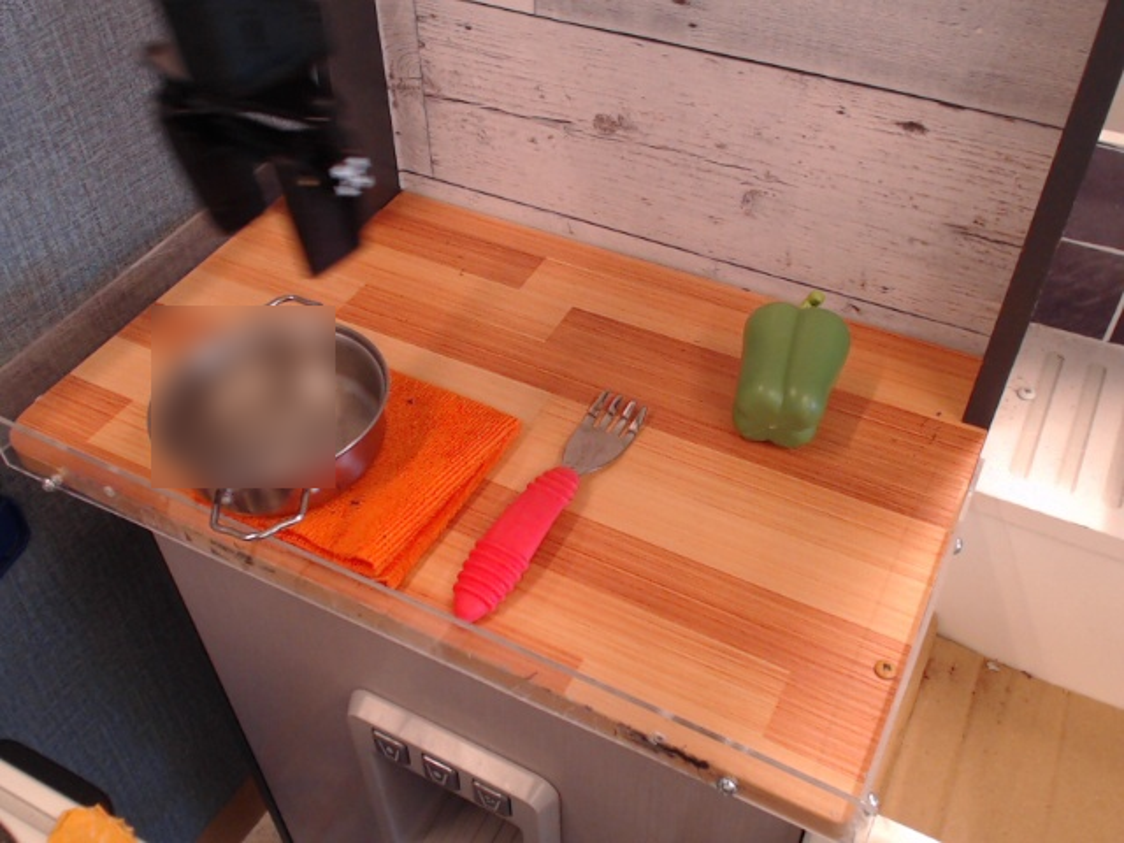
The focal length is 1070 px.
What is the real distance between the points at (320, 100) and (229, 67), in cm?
3.2
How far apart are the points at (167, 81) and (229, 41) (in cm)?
6.4
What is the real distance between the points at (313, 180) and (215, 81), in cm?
4.6
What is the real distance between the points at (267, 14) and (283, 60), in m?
0.02
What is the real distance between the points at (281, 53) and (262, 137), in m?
0.03
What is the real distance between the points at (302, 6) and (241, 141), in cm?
5.3
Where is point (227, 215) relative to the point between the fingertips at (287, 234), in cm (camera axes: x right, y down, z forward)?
-2.5, -0.9, 0.8
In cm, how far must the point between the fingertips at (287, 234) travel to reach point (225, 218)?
2.8
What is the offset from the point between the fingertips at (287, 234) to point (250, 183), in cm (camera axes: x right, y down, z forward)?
-1.7, -2.2, 1.0
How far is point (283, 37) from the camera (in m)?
0.36
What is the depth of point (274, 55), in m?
0.36
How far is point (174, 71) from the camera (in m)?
0.38
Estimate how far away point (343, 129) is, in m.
0.36
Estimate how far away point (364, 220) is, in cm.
38.8
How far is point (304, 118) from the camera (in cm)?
34.4
